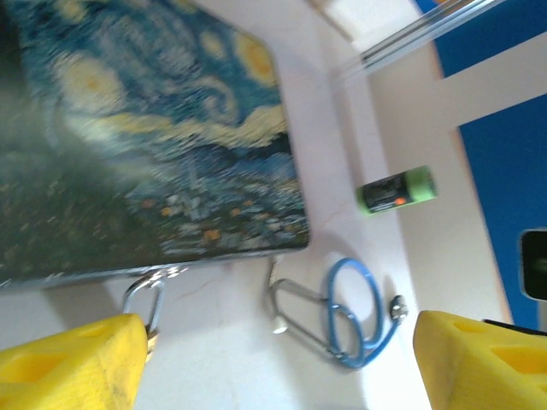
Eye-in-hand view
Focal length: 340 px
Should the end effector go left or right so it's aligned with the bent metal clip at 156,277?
Left

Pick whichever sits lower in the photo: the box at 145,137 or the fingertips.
The fingertips

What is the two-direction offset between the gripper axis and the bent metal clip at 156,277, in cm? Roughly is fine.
Left by 6 cm, then down by 4 cm

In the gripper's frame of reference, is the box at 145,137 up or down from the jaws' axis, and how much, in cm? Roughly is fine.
Up by 3 cm

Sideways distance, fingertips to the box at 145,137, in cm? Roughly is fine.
Left by 7 cm

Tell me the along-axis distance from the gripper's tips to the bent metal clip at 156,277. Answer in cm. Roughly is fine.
Approximately 7 cm

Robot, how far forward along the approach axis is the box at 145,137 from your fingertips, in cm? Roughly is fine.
Approximately 10 cm

